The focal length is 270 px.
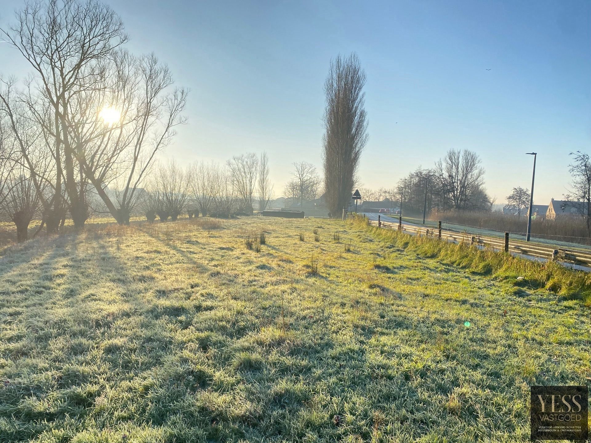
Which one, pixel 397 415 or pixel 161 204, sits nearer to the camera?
pixel 397 415

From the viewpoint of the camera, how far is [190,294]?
518 centimetres

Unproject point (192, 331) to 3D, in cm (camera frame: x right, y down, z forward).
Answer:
(-142, 152, 368)

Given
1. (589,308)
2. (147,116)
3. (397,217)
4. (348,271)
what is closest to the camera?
(589,308)

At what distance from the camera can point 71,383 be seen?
2.55 metres

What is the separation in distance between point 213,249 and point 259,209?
45.8 meters

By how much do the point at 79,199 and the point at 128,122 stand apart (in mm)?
6385

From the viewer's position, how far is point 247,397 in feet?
8.00

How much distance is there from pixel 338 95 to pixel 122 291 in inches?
1253

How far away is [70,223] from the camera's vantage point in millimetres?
20297

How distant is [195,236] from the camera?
46.0 ft

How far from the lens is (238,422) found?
216cm

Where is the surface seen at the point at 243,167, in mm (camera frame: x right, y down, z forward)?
(-9393, -9785, 48625)

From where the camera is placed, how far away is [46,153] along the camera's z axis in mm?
15969

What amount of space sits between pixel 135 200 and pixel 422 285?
23.0m

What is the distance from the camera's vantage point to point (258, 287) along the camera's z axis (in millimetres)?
5836

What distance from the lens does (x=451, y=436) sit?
2123 mm

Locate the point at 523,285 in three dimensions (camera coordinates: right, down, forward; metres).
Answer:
(5.58, 1.58, 6.54)

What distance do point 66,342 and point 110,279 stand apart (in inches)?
120

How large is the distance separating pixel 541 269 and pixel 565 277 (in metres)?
0.57

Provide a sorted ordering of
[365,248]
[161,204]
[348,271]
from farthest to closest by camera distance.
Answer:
1. [161,204]
2. [365,248]
3. [348,271]

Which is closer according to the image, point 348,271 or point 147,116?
point 348,271

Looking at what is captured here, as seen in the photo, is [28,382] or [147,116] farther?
[147,116]
